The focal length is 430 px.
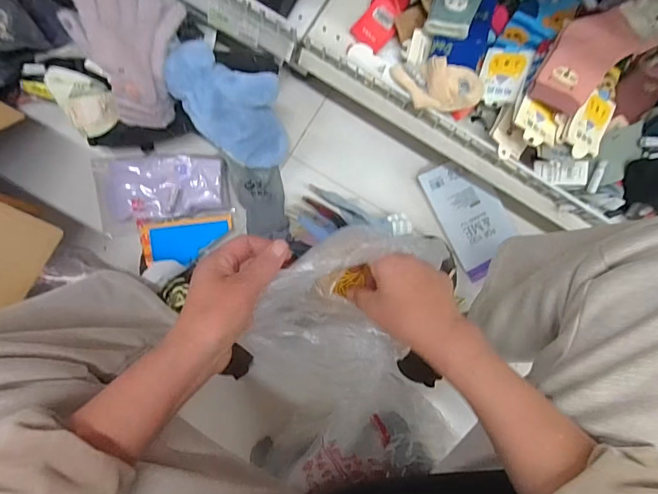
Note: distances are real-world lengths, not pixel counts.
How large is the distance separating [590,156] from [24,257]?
77.2cm

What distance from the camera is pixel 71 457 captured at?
25.2 centimetres

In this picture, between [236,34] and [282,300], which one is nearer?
[282,300]

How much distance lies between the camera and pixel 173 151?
2.469ft

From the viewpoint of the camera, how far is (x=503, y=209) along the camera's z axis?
76.9 centimetres

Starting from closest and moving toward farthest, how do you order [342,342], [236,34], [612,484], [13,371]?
1. [612,484]
2. [13,371]
3. [342,342]
4. [236,34]

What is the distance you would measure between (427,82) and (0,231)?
59.6 cm

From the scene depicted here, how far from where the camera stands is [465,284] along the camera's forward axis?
75.2 cm

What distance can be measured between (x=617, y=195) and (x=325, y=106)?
1.635 feet

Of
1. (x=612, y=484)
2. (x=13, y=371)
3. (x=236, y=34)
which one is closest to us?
(x=612, y=484)

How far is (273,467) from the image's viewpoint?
611 mm

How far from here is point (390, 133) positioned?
796 millimetres

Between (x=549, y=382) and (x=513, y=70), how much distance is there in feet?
1.439

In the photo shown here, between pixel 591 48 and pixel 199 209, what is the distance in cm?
60.9

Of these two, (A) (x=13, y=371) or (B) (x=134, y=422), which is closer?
(B) (x=134, y=422)

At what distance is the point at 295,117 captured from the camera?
0.805 m

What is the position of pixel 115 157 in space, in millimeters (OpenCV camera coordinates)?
(-353, -147, 734)

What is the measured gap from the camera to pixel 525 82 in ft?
1.939

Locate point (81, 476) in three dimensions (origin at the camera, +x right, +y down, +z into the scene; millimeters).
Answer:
(-143, 133, 252)

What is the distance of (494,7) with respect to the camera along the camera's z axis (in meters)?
0.620

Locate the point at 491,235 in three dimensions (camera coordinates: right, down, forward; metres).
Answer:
(0.290, -0.021, 0.762)

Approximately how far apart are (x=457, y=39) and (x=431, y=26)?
0.041 m
